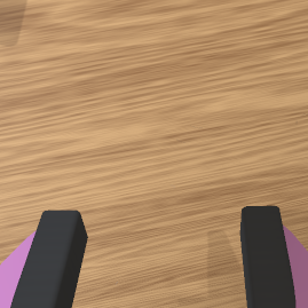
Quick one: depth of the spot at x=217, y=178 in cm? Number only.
25.3
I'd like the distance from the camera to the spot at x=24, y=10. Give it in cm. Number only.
17.2
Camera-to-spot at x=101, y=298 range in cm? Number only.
33.7
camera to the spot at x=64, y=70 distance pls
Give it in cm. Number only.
19.3
